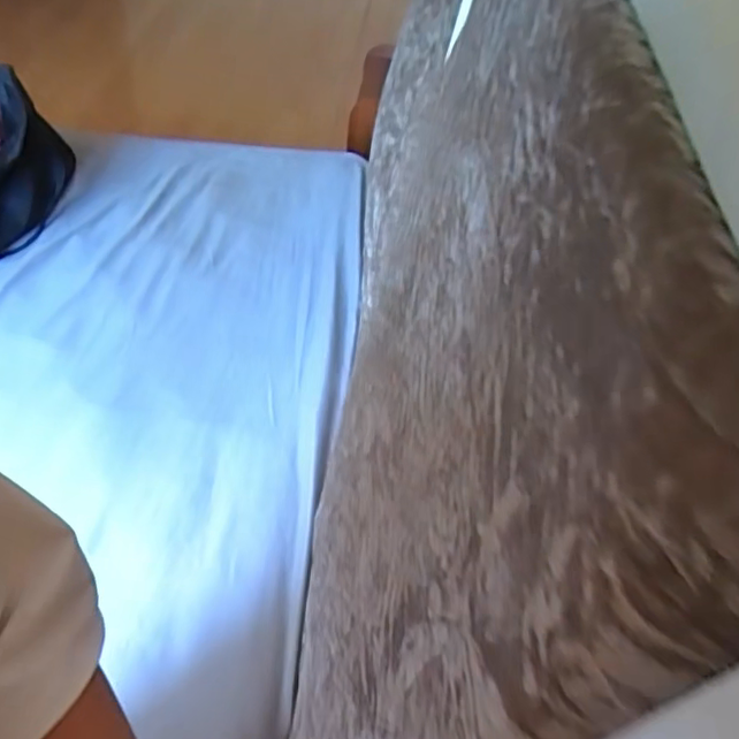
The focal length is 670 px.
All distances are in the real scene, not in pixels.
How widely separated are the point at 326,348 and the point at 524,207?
93.1cm

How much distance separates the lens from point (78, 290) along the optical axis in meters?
1.247

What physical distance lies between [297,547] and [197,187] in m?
0.907

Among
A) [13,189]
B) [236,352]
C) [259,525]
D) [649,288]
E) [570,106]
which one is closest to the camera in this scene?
[649,288]

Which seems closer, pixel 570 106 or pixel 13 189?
pixel 570 106

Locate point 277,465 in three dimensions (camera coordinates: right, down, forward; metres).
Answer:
(-0.145, 0.148, 1.017)

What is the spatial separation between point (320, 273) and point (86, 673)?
42.31 inches

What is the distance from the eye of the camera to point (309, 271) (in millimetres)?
1329

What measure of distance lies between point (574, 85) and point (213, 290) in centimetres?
110.3

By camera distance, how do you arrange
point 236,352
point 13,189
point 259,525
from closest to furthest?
point 259,525, point 236,352, point 13,189

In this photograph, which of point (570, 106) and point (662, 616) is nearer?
point (662, 616)

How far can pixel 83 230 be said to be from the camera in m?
1.333

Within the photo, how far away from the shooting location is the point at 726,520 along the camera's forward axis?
0.120 meters

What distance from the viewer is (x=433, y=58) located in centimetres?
90.4

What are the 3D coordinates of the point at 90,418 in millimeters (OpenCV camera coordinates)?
(-458, 80, 1037)

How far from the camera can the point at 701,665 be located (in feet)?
0.430

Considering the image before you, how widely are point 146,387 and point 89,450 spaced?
0.146 meters

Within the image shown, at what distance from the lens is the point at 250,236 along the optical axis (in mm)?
1397

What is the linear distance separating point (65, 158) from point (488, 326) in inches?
55.92

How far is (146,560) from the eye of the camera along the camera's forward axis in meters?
0.881

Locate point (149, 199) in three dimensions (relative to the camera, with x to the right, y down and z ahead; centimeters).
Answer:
(-48.4, -37.1, 140.8)

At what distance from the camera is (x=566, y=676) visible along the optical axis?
0.516 feet

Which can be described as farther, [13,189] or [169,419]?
[13,189]
